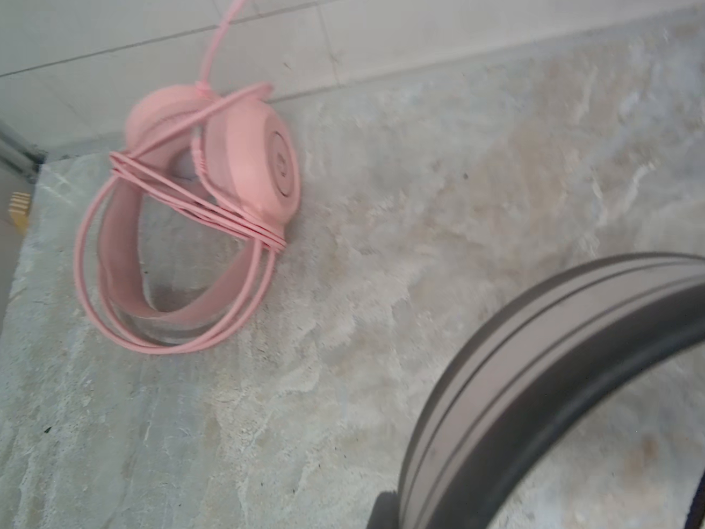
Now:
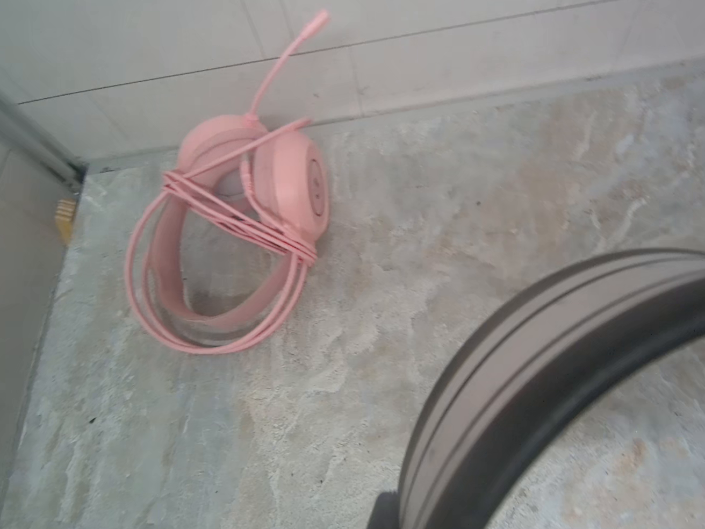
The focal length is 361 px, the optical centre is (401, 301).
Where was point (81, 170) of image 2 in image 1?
[39, 159]
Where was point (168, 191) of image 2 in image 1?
[117, 174]
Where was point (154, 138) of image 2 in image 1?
[113, 121]
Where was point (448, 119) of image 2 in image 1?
[431, 84]
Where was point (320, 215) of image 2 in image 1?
[288, 195]
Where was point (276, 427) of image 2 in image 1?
[244, 432]
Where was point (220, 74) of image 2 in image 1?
[176, 44]
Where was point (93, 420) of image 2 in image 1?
[48, 429]
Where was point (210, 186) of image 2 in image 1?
[163, 167]
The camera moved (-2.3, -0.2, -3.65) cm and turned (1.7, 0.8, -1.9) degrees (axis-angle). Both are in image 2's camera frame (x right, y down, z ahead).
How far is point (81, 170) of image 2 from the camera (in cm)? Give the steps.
In image 1: (39, 159)
Lens distortion: small, but non-square pixels can throw off triangulation
Estimated depth ≈ 49.2 cm
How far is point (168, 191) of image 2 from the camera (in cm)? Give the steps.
In image 1: (117, 174)
Lens distortion: small, but non-square pixels can throw off triangulation
Estimated depth ≈ 35.1 cm
